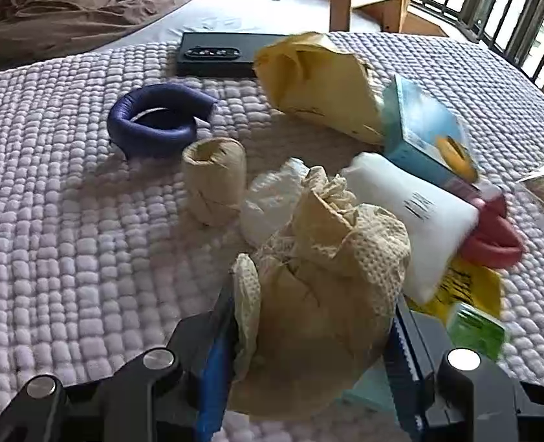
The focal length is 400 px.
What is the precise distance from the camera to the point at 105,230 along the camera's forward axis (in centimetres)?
23.3

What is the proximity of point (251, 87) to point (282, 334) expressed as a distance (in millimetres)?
289

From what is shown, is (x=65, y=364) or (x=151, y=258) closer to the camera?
(x=65, y=364)

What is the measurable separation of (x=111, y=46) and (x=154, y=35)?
17.1 cm

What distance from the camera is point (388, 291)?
8.6cm

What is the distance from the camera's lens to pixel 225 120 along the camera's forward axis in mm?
308

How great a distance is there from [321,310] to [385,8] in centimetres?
174.0

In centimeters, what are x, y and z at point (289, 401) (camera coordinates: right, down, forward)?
(0.4, 4.6, 9.5)

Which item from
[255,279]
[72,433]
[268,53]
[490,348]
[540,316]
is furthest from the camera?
[268,53]

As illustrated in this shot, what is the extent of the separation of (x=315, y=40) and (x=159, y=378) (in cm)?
24.8

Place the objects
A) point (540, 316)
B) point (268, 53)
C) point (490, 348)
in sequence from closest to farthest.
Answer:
point (490, 348) < point (540, 316) < point (268, 53)

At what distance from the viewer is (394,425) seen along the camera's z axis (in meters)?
0.174

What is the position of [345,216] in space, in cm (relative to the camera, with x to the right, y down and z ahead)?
(1.7, -0.1, 9.3)

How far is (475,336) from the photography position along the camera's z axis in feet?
0.587

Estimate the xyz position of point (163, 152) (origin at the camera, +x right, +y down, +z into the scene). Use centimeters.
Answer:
(-7.2, -4.5, 25.6)

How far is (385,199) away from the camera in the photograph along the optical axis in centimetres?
20.1

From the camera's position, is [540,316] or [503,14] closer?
[540,316]

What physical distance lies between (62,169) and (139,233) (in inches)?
3.46

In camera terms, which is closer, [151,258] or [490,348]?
[490,348]

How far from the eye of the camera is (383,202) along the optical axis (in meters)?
0.201

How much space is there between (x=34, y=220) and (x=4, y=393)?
0.376 ft

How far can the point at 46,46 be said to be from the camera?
3.558 ft

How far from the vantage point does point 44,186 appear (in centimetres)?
24.8
